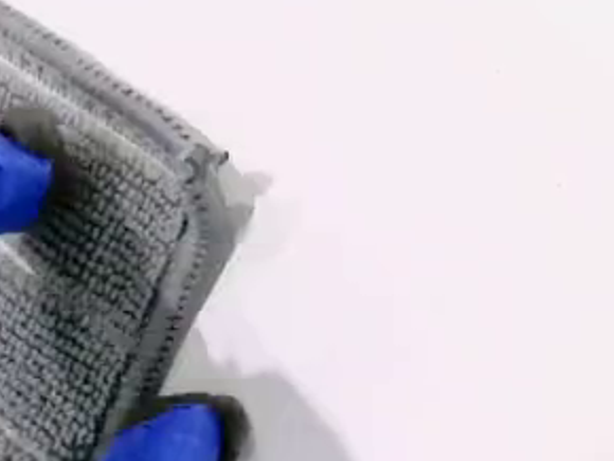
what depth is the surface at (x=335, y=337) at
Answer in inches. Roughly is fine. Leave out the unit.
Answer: 5
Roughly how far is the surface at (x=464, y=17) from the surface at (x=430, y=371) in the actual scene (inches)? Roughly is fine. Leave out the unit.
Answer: 2
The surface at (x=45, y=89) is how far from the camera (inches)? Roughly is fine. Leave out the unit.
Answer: 6
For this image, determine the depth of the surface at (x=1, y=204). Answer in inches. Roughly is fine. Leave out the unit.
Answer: 5
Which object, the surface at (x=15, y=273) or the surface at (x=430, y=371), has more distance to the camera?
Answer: surface at (x=15, y=273)
